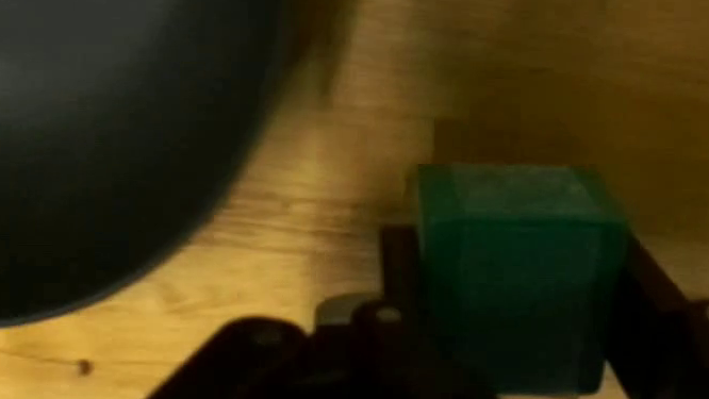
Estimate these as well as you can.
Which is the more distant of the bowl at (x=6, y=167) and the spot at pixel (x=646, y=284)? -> The bowl at (x=6, y=167)
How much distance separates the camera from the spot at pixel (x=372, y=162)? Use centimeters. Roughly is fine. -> Roughly 21 cm
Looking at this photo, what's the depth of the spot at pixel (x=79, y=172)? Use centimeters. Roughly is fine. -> Roughly 19 cm
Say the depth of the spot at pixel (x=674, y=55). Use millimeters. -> Roughly 188 mm
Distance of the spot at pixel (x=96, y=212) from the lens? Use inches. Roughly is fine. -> Roughly 7 in
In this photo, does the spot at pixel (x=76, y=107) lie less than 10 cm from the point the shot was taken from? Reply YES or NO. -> NO
